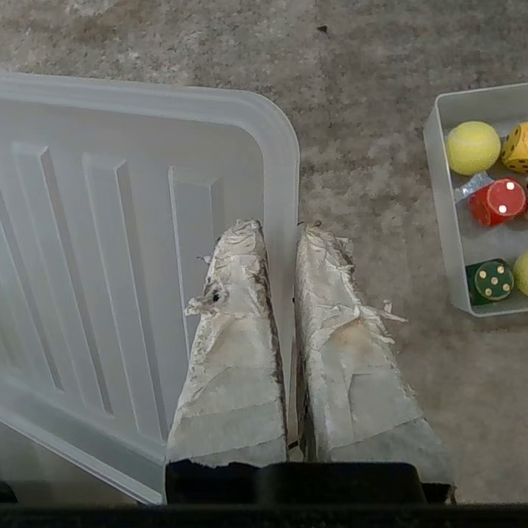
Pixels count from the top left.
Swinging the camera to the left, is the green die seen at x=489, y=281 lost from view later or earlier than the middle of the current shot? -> Earlier.
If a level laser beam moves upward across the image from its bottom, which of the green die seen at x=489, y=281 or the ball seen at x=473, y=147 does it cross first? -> The green die.
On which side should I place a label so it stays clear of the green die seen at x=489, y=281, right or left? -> Left.
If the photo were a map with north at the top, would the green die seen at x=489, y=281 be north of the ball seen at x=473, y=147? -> No.
